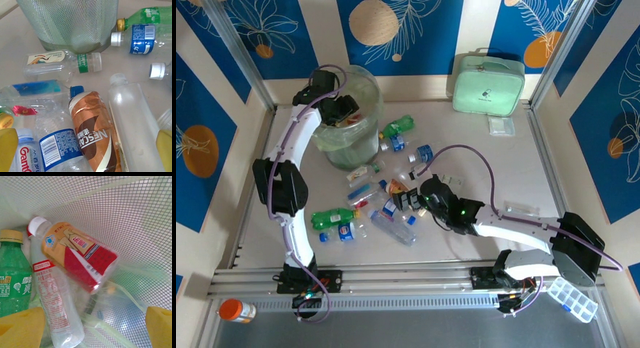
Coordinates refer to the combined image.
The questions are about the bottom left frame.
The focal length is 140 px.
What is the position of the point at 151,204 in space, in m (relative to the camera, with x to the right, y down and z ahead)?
(0.059, -0.052, 0.123)

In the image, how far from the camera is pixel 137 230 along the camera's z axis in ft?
0.508

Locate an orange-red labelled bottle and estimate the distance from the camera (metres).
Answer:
(78, 256), 0.162 metres

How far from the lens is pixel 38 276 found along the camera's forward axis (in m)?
0.217

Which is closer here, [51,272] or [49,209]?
[49,209]

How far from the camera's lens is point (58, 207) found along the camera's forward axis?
0.172 m

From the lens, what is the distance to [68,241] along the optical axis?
0.171 m

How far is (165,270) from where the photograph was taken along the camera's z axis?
6.26 inches

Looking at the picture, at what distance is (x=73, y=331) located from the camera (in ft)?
0.740

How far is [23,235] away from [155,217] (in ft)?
0.635

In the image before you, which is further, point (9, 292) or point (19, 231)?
point (19, 231)

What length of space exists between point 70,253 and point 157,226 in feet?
0.316

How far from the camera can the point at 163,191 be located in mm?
108

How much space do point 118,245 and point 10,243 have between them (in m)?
0.152

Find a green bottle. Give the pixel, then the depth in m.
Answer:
(6, 280), 0.184 m

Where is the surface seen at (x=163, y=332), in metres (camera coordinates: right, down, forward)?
(0.040, 0.036, 0.070)

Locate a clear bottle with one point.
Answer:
(54, 301)

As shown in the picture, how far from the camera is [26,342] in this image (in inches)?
2.86

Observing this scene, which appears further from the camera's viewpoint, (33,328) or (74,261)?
(74,261)

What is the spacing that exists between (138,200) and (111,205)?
0.029 m
